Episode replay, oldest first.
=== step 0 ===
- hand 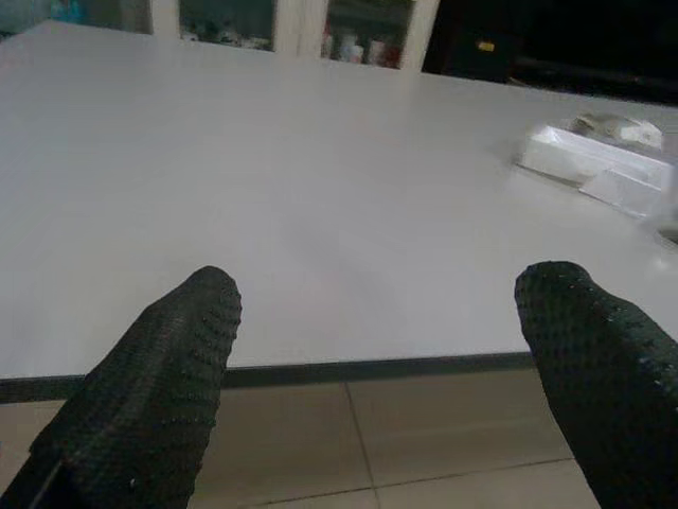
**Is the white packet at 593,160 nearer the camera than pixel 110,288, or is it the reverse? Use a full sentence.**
The white packet at 593,160 and pixel 110,288 differ in depth, and the closer of them is pixel 110,288.

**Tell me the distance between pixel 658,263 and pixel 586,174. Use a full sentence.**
From pixel 658,263 to pixel 586,174 it is 13.6 cm.

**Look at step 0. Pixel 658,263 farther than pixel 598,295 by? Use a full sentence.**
Subtracting the depth of pixel 598,295 from that of pixel 658,263 gives 27.6 cm.

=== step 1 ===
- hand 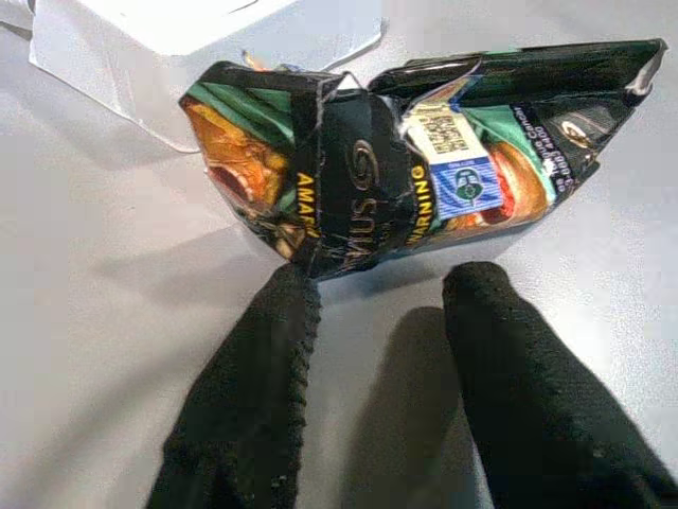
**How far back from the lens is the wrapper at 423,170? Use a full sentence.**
The range from the camera to the wrapper at 423,170 is 9.1 cm.

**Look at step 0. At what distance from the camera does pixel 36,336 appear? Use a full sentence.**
The z-distance from the camera to pixel 36,336 is 18.0 cm.

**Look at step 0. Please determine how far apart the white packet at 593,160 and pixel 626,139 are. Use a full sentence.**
The real-world distance between the white packet at 593,160 and pixel 626,139 is approximately 12.8 cm.

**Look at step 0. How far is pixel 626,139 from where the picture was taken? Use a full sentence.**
Relative to the camera, pixel 626,139 sits at a depth of 53.0 cm.

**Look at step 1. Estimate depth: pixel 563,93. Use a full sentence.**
The distance from the camera to pixel 563,93 comes out to 10.8 cm.

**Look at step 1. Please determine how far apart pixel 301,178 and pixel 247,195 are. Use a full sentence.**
A straight line from pixel 301,178 to pixel 247,195 would be 1.3 cm long.

